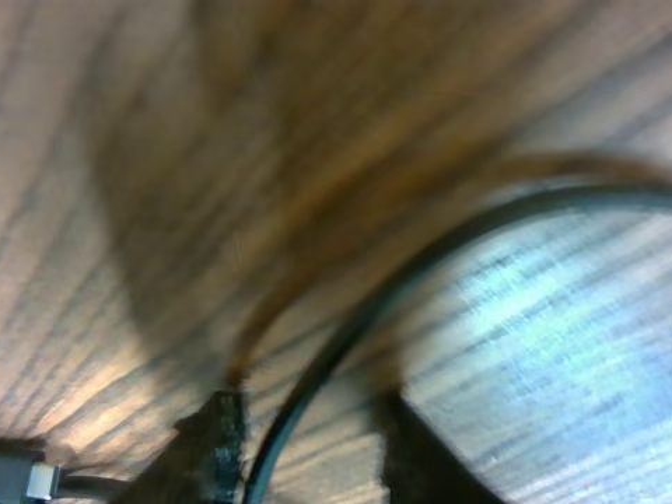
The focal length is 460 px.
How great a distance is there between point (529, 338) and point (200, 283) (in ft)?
0.199

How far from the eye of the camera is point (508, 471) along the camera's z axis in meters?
0.105

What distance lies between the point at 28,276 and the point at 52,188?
22mm

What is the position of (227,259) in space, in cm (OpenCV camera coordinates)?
(-1.9, 0.1, 7.9)

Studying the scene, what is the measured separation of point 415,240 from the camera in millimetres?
75

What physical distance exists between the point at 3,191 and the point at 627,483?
0.140 m

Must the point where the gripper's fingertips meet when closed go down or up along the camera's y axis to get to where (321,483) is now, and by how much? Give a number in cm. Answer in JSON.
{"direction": "down", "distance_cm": 2.3}

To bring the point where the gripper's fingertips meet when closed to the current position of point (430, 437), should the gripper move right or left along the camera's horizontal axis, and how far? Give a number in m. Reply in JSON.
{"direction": "right", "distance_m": 0.019}

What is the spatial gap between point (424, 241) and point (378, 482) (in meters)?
0.068

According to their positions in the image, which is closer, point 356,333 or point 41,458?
point 356,333

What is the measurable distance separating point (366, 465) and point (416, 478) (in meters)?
0.041

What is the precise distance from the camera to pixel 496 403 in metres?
0.093

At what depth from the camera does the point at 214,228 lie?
0.250ft

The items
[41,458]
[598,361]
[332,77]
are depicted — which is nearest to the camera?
[332,77]

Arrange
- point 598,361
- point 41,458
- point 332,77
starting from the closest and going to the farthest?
point 332,77, point 598,361, point 41,458

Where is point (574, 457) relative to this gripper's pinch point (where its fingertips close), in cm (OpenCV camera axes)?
(5.6, 1.0, 0.5)

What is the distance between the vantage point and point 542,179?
0.223 ft

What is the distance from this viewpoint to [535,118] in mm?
63

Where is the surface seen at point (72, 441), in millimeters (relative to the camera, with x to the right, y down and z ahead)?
(-67, 48, 112)

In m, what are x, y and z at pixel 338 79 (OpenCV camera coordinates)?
(0.000, -0.024, 0.062)

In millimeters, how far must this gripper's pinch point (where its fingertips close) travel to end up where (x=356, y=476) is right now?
27

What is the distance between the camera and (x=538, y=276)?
0.077 metres

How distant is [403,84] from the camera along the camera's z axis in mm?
62

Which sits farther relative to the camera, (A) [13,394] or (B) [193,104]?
(A) [13,394]

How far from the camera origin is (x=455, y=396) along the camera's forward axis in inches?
3.66

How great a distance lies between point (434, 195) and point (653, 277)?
1.54 inches

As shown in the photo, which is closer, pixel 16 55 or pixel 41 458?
pixel 16 55
